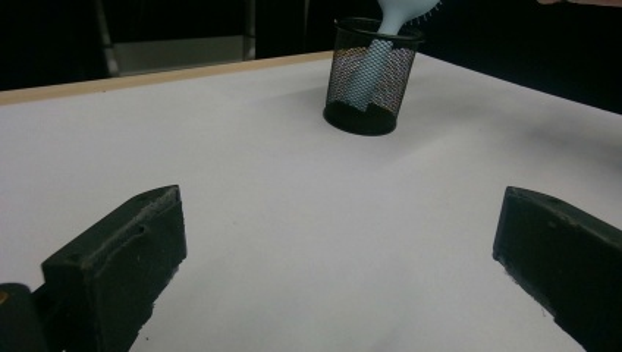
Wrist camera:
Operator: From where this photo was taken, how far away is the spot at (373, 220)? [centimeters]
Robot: 22.9
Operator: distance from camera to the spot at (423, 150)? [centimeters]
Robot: 32.7
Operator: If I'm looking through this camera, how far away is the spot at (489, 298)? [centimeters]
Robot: 18.7
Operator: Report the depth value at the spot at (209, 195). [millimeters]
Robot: 228
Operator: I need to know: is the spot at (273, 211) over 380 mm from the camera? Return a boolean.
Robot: false
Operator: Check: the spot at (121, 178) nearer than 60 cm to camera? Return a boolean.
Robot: true
